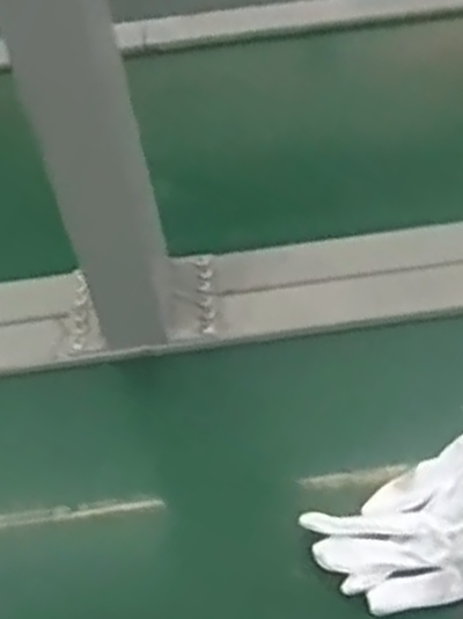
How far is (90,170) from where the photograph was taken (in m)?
0.515

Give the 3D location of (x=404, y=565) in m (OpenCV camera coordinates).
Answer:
(0.090, 0.133, 0.449)

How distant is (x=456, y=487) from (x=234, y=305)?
0.202 meters

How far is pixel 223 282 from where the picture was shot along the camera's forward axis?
0.620 m

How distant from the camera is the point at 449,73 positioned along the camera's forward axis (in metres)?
1.224

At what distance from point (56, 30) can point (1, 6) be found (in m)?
0.032

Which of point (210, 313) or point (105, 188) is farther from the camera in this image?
point (210, 313)

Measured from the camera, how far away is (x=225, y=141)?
2.623 feet

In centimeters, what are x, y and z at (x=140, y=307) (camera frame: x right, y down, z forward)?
(-5.6, 0.0, 56.3)

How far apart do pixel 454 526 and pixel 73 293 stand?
1.003ft

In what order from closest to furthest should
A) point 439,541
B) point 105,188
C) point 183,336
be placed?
point 439,541 < point 105,188 < point 183,336

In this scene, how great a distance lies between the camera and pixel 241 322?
23.32 inches

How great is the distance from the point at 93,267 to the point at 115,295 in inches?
0.93

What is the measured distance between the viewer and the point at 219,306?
60.3 cm

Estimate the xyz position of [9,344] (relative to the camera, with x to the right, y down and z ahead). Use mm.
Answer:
(-151, 25, 623)

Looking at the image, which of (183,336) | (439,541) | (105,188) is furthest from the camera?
(183,336)

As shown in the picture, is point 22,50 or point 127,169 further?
point 127,169

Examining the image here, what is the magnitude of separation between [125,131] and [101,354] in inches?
5.69

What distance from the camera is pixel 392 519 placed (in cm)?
46.9

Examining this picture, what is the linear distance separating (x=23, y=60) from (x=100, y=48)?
0.045 metres

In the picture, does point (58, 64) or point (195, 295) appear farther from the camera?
point (195, 295)

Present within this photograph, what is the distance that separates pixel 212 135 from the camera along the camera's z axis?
79.7 centimetres

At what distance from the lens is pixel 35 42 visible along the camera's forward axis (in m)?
0.463
